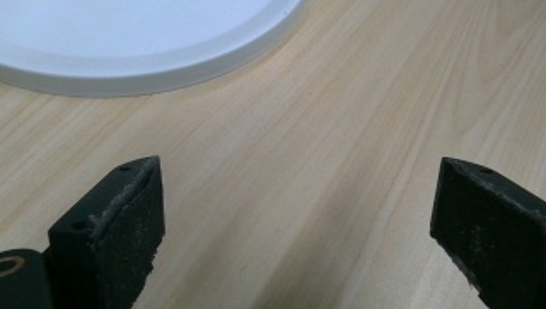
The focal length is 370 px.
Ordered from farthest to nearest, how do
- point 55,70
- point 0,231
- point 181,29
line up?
point 181,29 → point 55,70 → point 0,231

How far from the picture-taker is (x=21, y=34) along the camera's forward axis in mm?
152

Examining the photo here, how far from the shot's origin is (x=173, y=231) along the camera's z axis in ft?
0.431

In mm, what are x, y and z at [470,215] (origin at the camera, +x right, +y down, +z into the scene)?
(44, 14, 82)

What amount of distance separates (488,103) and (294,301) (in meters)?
0.136

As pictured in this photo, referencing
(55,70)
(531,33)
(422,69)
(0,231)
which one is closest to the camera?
(0,231)

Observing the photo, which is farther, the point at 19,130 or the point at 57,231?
the point at 19,130

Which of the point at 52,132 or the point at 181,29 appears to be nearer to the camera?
the point at 52,132

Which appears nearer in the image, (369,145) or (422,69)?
(369,145)

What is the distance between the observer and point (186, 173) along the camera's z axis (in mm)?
143

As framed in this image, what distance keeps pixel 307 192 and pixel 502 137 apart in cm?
10.0

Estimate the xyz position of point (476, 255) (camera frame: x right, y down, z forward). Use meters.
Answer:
(0.044, 0.022, 0.081)

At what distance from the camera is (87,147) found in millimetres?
142

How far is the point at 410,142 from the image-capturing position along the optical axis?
165 mm

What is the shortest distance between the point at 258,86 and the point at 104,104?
6.6 cm

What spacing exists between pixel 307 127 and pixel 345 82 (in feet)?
0.109

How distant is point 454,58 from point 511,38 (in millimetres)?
44

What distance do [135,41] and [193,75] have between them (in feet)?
0.095

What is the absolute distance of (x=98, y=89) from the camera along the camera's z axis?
0.491 ft

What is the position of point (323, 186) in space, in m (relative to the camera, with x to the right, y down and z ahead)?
(0.020, 0.013, 0.148)

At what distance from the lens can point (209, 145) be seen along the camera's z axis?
0.150 meters

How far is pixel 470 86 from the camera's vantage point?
18.6cm

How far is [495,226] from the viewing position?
2.96 inches
